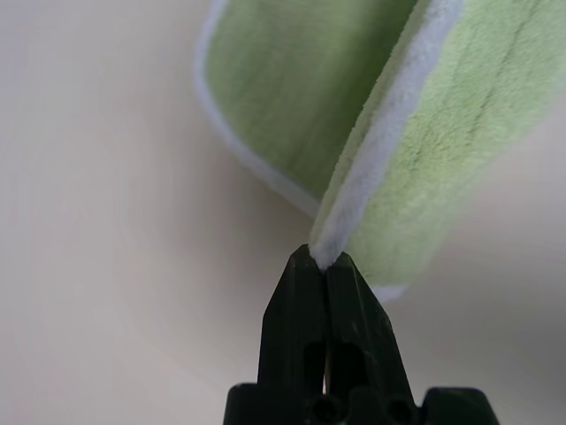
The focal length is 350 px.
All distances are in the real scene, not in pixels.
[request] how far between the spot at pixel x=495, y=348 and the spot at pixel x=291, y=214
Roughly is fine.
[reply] That's roughly 13 centimeters.
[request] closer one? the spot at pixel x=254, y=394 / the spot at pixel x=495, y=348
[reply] The spot at pixel x=254, y=394, by the look of it.
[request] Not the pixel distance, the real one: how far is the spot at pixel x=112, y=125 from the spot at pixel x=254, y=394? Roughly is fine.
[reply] Looks like 18 centimeters.
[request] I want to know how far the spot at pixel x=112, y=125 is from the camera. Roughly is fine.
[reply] 19 centimeters.
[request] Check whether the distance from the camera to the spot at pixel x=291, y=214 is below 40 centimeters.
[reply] Yep
